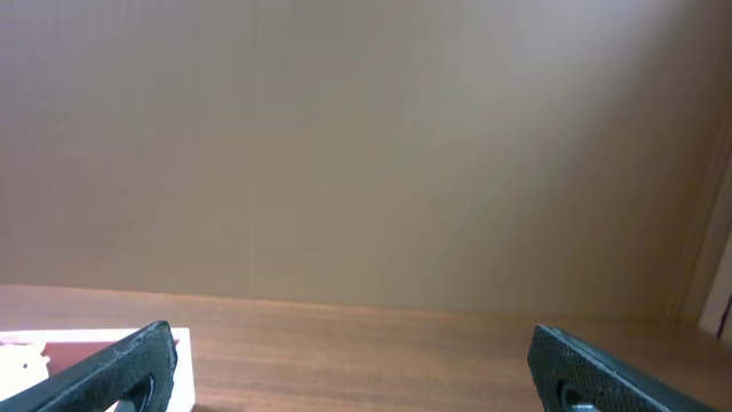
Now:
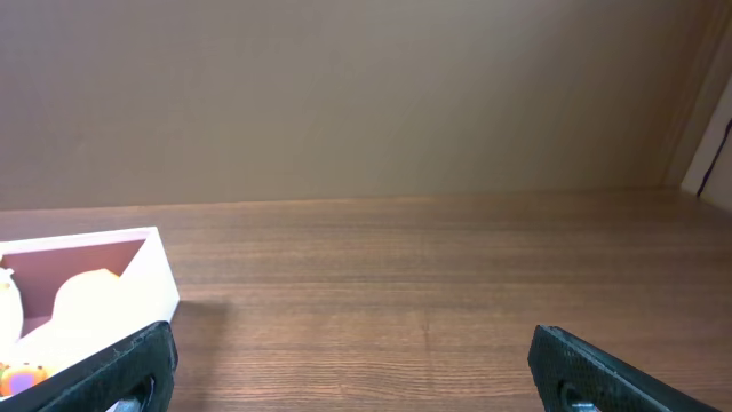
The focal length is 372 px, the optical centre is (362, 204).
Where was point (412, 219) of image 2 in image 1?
[426, 335]
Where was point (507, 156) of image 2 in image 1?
[520, 278]
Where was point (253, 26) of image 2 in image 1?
[296, 148]
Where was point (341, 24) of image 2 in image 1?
[373, 152]
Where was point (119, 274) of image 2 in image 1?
hidden
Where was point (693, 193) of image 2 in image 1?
[713, 334]
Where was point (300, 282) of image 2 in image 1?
[313, 395]
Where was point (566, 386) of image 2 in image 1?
on the gripper
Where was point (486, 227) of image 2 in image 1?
[500, 351]
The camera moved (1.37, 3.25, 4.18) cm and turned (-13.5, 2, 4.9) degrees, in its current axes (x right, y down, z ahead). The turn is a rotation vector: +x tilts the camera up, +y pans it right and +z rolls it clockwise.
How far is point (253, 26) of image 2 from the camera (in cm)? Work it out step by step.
Same point in image 1: (296, 148)
Lens distortion: small
Corrected for the turn = (296, 148) rotated by (13.5, -2, -4.9) degrees = (269, 60)
Shift in y = 60 - 26 = 34 px
Pixels from centre = 60 - 204 = -144 px
Depth = (focal length × move down - pixels from centre × move ahead) / shift = (372 × 3.25 - (-144) × 4.18) / 34 = (1209 - (-601.92)) / 34 = 1810.92 / 34 = 53.3 cm
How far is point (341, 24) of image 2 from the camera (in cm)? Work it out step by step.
Same point in image 1: (373, 152)
Lens distortion: small
Corrected for the turn = (373, 152) rotated by (13.5, -2, -4.9) degrees = (352, 58)
Shift in y = 58 - 24 = 34 px
Pixels from centre = 58 - 204 = -146 px
Depth = (focal length × move down - pixels from centre × move ahead) / shift = (372 × 3.25 - (-146) × 4.18) / 34 = (1209 - (-610.28)) / 34 = 1819.28 / 34 = 53.5 cm
